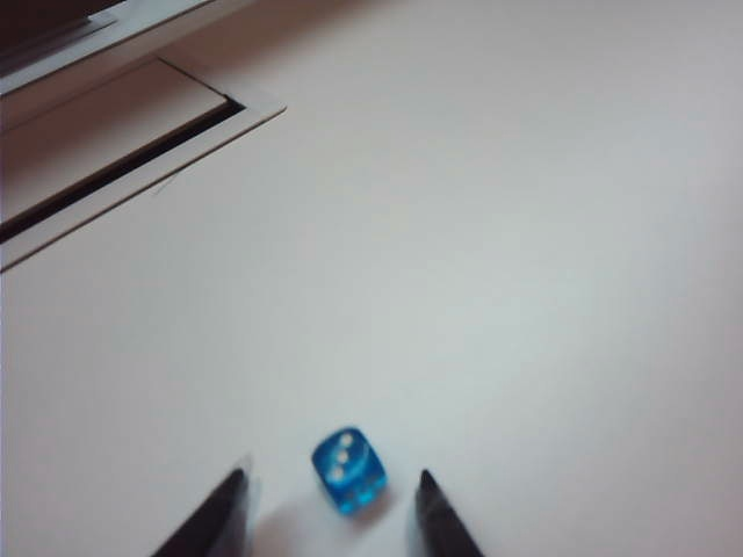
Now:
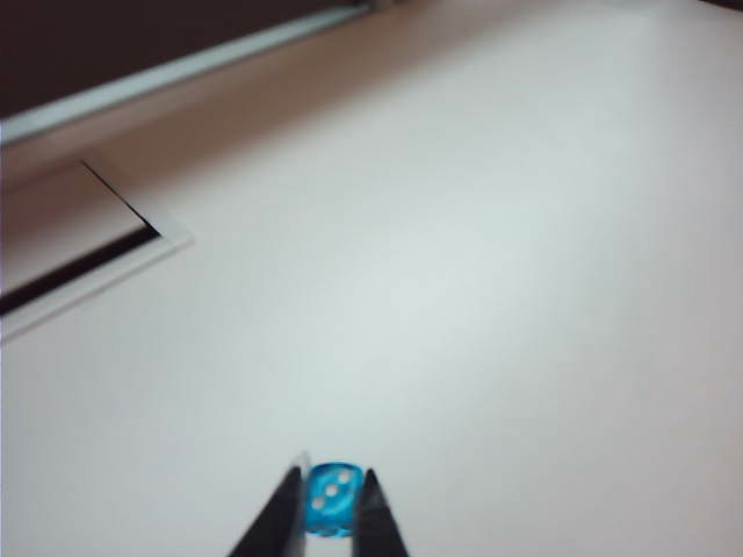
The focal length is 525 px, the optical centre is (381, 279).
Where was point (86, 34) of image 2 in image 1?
out of view
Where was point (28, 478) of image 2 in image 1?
[75, 386]
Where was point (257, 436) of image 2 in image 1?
[393, 314]
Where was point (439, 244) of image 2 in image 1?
[628, 61]
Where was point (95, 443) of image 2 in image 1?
[166, 337]
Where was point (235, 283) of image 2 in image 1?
[341, 143]
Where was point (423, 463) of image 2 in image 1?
[686, 335]
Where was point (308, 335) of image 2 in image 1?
[451, 186]
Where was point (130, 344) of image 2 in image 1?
[211, 220]
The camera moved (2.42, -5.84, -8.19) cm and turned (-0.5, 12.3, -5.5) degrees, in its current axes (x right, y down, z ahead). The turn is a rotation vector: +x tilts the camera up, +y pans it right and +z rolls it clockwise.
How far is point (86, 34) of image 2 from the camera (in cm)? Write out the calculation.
In image 1: out of view, so can't triangulate
Depth by eye ≈ 32.1 cm
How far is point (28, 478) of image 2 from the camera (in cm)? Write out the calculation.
In image 1: (75, 386)
Lens distortion: small
With the camera's turn undone = (75, 386) rotated by (0.5, -12.3, 5.5) degrees = (-111, 358)
Parallax in x = -111 − 28 = -139 px
Pixels from centre = -111 − 381 = -492 px
Depth = (focal length × move right − pixels from centre × move ahead) ÷ parallax = (525 × 2.42 − (-492) × (-8.19)) ÷ (-139) = (1270.5 − 4029.48) ÷ (-139) = -2758.98 ÷ (-139) = 19.8 cm
